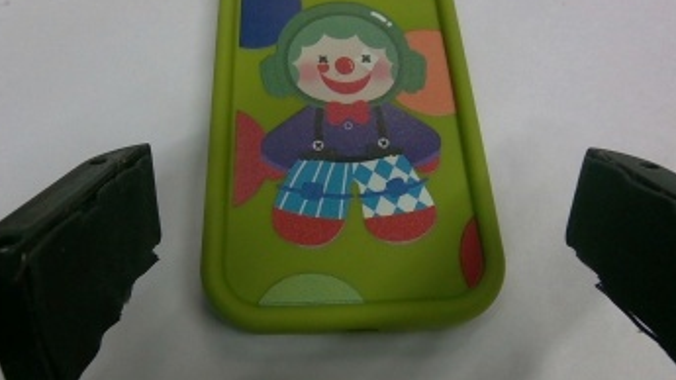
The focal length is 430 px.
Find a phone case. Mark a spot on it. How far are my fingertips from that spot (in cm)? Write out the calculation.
Where the fingertips would meet: at (359, 175), depth ≈ 11.4 cm
Phone case: at (353, 245), depth ≈ 10.8 cm
Forward = object depth - fingertip depth = 10.8 - 11.4 = -0.6 cm
Right of the fingertips ≈ -0.2 cm
Down from the fingertips ≈ 1.7 cm
Total distance = √(forward² + right² + down²) = √((-0.6)² + (-0.2)² + 1.7²) = 1.8 cm
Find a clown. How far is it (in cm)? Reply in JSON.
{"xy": [345, 63], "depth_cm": 12.7}
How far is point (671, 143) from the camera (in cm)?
13.3
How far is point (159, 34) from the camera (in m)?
0.143
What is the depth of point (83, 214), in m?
0.067
